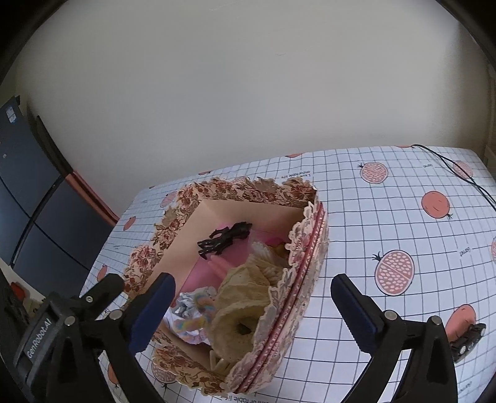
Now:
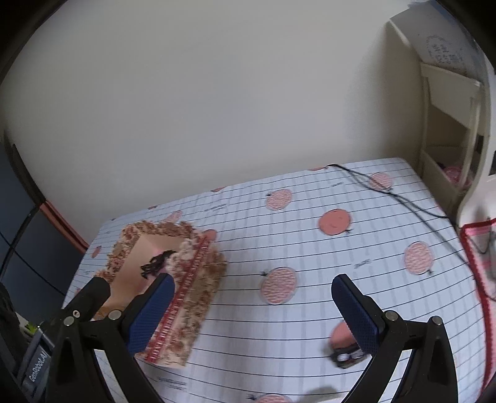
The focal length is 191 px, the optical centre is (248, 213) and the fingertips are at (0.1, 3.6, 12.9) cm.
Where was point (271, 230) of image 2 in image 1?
[374, 205]
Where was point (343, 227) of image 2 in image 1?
[445, 211]
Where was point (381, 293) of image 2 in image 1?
[480, 283]
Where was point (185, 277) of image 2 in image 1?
[303, 261]
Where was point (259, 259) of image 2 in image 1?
[368, 238]
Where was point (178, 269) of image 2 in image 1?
[299, 249]
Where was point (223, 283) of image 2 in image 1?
[326, 268]
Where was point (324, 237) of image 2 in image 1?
[430, 220]
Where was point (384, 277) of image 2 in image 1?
[481, 267]
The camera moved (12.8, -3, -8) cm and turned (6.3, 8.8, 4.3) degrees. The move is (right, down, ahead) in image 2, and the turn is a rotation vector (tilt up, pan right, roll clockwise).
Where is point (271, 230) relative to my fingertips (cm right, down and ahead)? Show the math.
Same point in image 1: (374, 205)
Lens distortion: too large to triangulate
Depth ≈ 38.9 cm
Right of the camera ≈ 4.6 cm
Down from the camera ≈ 3.6 cm
From the fingertips = (right, down, depth) − fingertips = (4.6, 3.6, 38.9) − (0.1, 3.6, 12.9) = (4.5, 0.0, 26.0) cm
Is that point where the fingertips would close? no
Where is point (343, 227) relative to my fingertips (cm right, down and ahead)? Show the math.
Same point in image 1: (445, 211)
Lens distortion: too large to triangulate
Depth ≈ 32.5 cm
Right of the camera ≈ 17.8 cm
Down from the camera ≈ 2.6 cm
From the fingertips = (right, down, depth) − fingertips = (17.8, 2.6, 32.5) − (0.1, 3.6, 12.9) = (17.7, -1.0, 19.6) cm
Is that point where the fingertips would close? no
